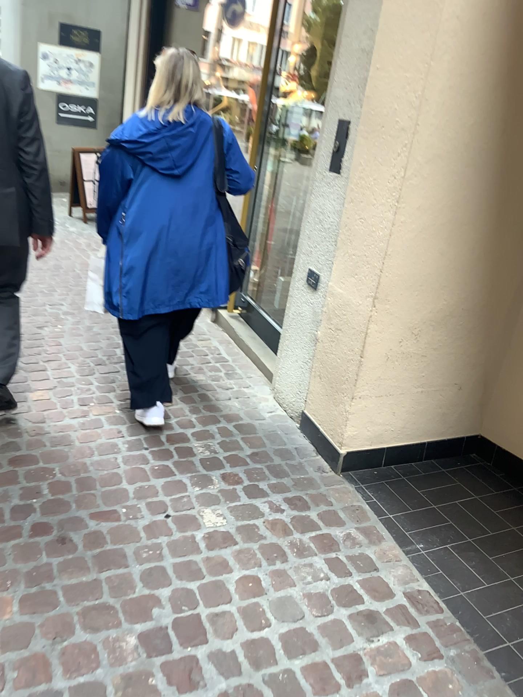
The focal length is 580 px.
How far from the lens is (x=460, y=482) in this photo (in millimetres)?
2379

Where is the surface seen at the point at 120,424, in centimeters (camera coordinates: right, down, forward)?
(-62, 37, 257)

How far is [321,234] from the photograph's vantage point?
2.54 metres

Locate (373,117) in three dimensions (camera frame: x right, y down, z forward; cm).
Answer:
(40, -79, 206)

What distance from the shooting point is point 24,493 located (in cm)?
205

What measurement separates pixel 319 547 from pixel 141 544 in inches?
23.0

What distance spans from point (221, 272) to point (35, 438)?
1053mm

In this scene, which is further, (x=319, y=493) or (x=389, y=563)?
(x=319, y=493)

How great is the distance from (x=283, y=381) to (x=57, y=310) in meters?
1.84

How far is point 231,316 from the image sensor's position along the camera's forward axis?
4027mm

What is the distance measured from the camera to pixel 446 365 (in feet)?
7.86

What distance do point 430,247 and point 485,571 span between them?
1.13 meters

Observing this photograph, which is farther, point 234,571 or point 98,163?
point 98,163

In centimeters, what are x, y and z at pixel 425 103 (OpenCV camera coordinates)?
(54, -78, 192)

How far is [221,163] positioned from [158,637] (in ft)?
5.82

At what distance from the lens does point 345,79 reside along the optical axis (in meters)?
2.28

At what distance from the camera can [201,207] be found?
2.44 meters

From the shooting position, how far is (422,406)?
96.3 inches

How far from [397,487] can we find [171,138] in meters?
1.67

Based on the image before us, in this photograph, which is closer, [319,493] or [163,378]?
[319,493]

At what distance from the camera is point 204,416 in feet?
8.99

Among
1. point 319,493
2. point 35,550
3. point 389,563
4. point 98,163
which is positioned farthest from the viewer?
point 98,163

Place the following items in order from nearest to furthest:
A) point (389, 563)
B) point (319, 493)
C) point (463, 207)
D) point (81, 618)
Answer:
point (81, 618)
point (389, 563)
point (463, 207)
point (319, 493)
